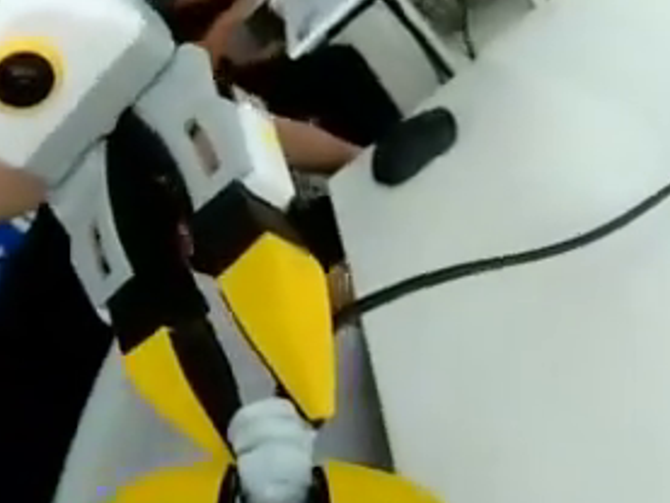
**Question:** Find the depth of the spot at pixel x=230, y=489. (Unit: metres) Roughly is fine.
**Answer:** Close to 0.10 metres.

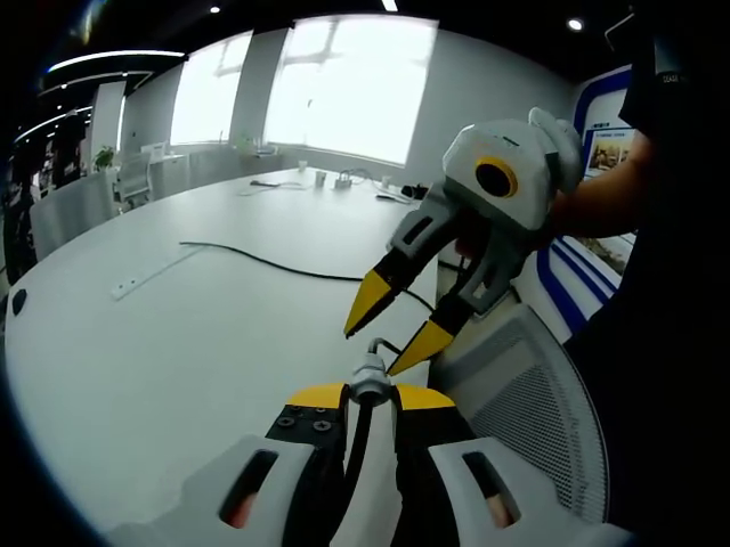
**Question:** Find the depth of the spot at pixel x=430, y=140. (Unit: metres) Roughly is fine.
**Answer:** Close to 1.96 metres.

